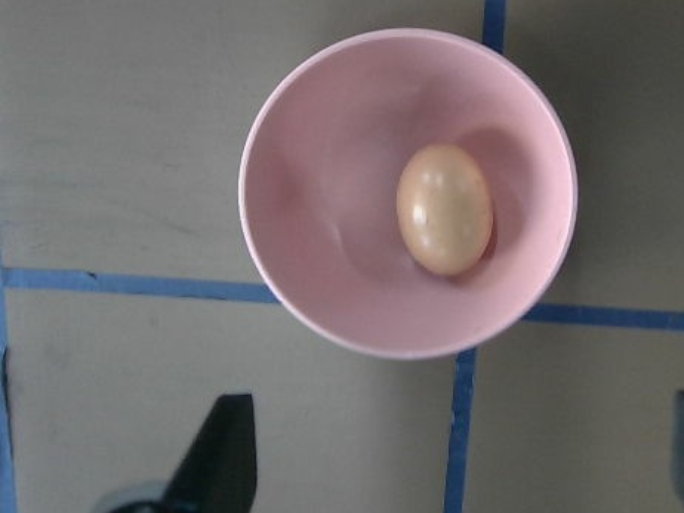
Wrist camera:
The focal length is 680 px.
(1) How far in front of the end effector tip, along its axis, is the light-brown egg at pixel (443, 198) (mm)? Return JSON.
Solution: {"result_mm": 135}
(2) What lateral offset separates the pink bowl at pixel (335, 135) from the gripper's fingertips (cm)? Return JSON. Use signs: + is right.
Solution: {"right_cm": -4.5}
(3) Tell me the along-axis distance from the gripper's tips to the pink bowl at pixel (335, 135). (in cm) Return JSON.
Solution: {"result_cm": 15.6}
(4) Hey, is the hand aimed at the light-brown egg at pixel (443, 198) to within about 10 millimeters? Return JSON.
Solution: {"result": false}
